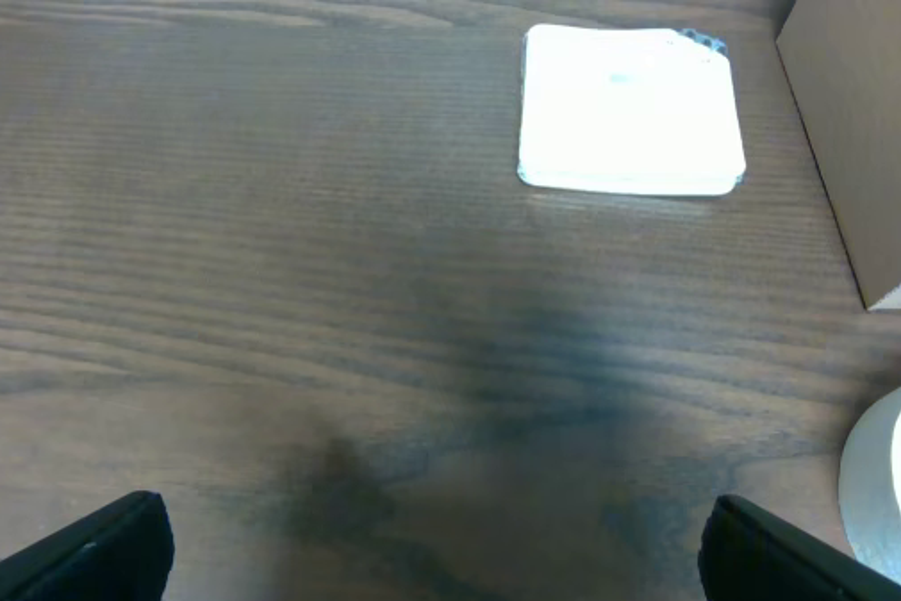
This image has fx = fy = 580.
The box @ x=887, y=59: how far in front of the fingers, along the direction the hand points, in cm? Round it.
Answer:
13 cm
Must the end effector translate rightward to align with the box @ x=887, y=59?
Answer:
yes
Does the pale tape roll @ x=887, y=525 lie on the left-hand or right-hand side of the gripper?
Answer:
right
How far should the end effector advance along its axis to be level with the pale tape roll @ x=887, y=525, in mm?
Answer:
36 mm
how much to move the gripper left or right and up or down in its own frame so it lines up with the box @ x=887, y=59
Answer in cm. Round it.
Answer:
15 cm to the right; 7 cm up
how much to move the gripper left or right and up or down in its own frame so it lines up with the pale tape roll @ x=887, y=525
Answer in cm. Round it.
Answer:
11 cm to the right; 4 cm down
